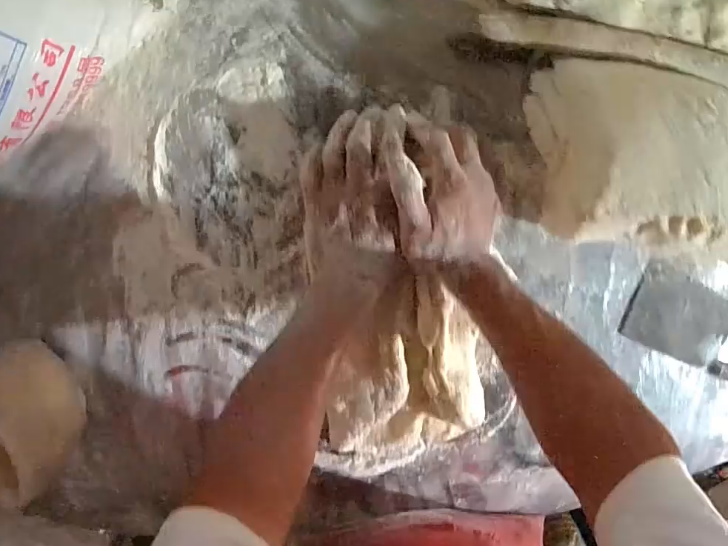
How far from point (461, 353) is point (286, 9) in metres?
0.382

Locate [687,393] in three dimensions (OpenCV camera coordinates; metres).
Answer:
(0.441, 0.165, 0.494)

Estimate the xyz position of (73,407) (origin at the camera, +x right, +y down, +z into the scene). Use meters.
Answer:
(-0.340, 0.149, 0.432)

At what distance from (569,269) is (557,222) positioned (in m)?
0.080

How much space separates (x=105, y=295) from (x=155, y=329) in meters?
0.067

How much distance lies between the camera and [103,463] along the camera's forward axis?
18.85 inches

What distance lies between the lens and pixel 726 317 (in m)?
0.468

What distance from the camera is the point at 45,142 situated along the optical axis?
39.3 cm

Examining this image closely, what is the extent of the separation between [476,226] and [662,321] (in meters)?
0.296

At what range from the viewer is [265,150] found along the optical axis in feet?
1.361

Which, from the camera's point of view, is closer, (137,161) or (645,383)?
(137,161)

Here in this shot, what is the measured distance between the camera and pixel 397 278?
0.416m

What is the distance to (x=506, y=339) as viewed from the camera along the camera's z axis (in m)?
0.346

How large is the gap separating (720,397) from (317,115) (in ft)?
2.190

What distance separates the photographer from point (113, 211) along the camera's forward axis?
16.28 inches

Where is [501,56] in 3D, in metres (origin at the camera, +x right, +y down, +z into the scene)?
(0.131, -0.216, 0.400)

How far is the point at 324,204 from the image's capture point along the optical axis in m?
0.391

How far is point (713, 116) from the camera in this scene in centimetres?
31.1

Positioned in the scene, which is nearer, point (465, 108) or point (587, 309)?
point (465, 108)

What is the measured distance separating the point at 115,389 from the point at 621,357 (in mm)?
601
